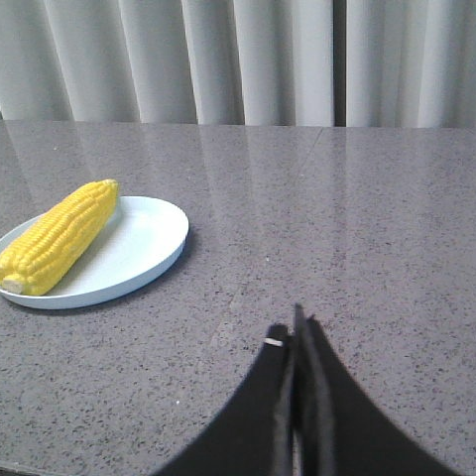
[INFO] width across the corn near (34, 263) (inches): 2.0
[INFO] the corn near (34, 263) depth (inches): 15.9
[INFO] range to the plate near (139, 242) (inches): 19.4
